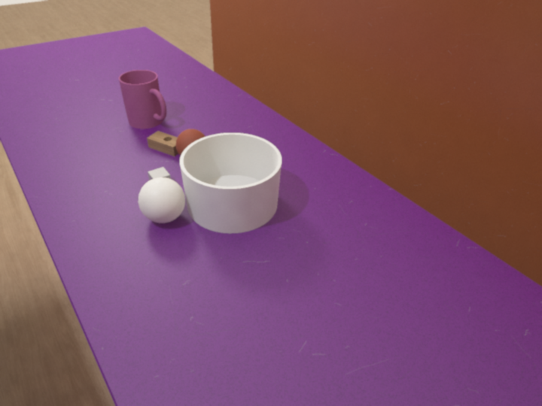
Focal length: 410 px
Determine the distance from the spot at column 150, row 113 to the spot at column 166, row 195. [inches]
12.1 inches
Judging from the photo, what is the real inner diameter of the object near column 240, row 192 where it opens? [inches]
5.5 inches
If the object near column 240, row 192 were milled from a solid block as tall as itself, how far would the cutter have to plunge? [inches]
3.1 inches
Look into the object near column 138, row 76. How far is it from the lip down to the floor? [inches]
3.5 inches
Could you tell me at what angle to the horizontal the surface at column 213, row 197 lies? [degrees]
88°
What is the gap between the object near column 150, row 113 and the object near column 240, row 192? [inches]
7.3 inches
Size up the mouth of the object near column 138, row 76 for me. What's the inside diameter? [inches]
2.7 inches
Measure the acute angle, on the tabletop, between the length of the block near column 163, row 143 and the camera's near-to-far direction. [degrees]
63°
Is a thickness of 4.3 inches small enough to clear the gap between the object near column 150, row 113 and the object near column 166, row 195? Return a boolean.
true
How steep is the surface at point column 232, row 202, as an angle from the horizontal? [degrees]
88°
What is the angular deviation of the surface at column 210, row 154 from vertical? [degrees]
2°
